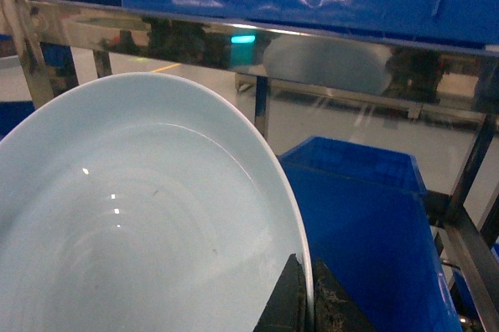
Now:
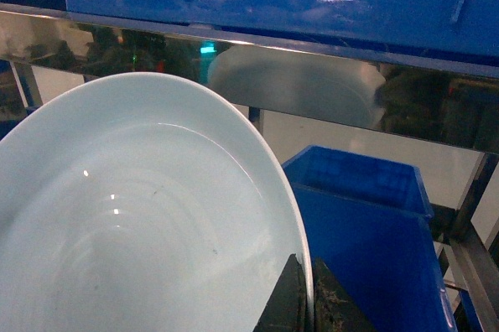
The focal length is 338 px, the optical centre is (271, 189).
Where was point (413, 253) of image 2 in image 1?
[408, 224]
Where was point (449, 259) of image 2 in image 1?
[444, 241]
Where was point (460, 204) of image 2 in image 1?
[452, 191]
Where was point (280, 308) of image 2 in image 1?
on the gripper
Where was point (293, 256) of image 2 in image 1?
on the gripper
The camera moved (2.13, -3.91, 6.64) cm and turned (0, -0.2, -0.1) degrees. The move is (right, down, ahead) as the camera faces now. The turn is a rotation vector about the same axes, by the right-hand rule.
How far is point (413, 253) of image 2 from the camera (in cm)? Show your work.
Same point in image 1: (408, 224)
Lens distortion: small
Corrected for the turn = (408, 224) rotated by (0, 0.2, 0.1) degrees = (409, 224)
Disparity in y = 224 - 253 = -29 px
Pixels from centre = 224 - 189 = 35 px
Depth = (focal length · move down - pixels from centre · move ahead) / disparity = (338 · (-3.91) - 35 · 6.64) / (-29) = (-1321.58 - 232.4) / (-29) = -1553.98 / (-29) = 53.6 cm
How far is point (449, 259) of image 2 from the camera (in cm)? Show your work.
Same point in image 1: (444, 241)
Lens distortion: small
Corrected for the turn = (444, 241) rotated by (0, 0.2, 0.1) degrees = (445, 241)
Disparity in y = 241 - 259 = -18 px
Pixels from centre = 241 - 189 = 52 px
Depth = (focal length · move down - pixels from centre · move ahead) / disparity = (338 · (-3.91) - 52 · 6.64) / (-18) = (-1321.58 - 345.28) / (-18) = -1666.86 / (-18) = 92.6 cm
